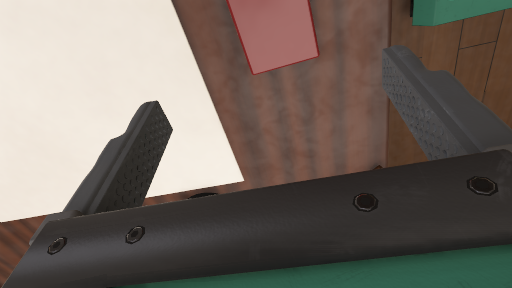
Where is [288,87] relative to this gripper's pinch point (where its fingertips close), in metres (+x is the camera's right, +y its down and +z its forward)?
(0.039, -0.051, 0.256)

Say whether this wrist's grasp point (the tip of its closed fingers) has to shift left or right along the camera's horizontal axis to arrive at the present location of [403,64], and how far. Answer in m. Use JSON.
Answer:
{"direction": "right", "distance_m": 0.054}

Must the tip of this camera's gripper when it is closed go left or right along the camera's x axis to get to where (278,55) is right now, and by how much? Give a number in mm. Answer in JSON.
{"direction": "right", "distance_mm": 23}

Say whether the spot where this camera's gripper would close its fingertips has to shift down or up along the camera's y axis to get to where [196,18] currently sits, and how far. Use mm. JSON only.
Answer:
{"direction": "up", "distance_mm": 123}

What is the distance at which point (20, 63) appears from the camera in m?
0.389

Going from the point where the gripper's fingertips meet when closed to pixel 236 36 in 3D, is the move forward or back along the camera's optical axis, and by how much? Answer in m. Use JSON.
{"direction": "forward", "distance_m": 0.214}

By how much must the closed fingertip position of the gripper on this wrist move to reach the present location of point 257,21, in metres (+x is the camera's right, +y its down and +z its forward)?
(-0.004, -0.116, 0.195)

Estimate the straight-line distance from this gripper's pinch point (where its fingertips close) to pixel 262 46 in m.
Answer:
0.233

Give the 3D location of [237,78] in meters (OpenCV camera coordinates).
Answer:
(-0.025, -0.088, 0.400)

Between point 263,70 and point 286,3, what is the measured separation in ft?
0.275

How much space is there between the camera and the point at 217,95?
1.367 feet

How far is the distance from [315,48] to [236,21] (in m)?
0.100

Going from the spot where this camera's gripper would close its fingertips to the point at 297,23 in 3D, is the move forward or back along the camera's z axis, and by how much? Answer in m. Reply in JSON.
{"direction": "forward", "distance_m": 0.195}

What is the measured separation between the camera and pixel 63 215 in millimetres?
94

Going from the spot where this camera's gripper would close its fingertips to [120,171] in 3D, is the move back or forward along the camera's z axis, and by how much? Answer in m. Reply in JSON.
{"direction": "back", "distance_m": 0.036}

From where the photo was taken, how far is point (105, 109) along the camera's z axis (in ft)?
1.415

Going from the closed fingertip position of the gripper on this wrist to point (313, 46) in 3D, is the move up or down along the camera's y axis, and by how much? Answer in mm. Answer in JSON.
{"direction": "up", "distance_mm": 93}

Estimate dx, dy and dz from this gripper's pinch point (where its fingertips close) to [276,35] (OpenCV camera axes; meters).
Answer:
(0.019, -0.104, 0.204)

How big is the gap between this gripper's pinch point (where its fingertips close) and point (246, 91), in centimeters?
26.6

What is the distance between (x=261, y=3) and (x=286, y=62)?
0.250ft
